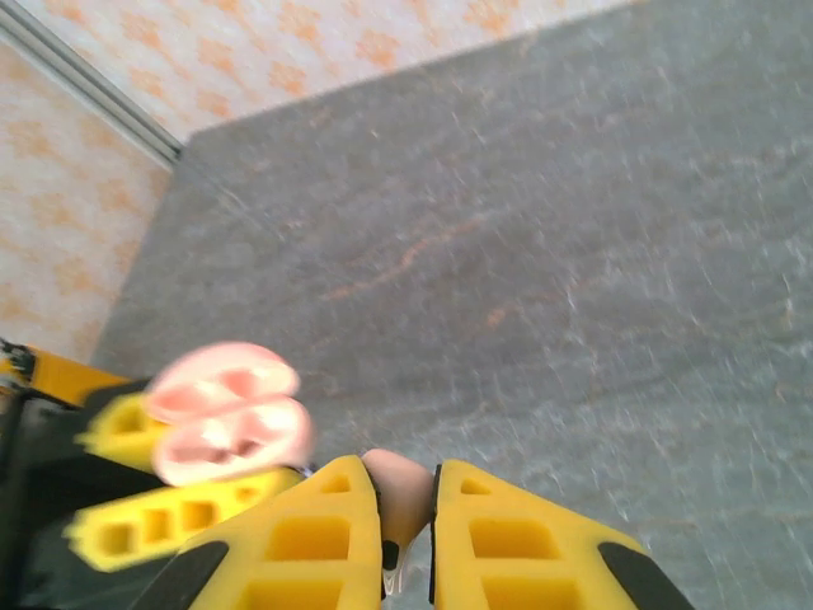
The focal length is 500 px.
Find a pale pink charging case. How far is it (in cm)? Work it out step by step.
Pixel: (235, 418)
Edge pixels: (217, 345), (237, 476)
Size in the image = √((237 − 217)² + (476 − 345)²) = 133 px
Physical size ≈ 4.2 cm
Distance = focal length × physical size ÷ size in the image = 500 × 4.2 ÷ 133 = 15.8 cm
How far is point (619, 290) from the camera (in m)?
0.369
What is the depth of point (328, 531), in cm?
7.1
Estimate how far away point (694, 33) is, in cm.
44.1
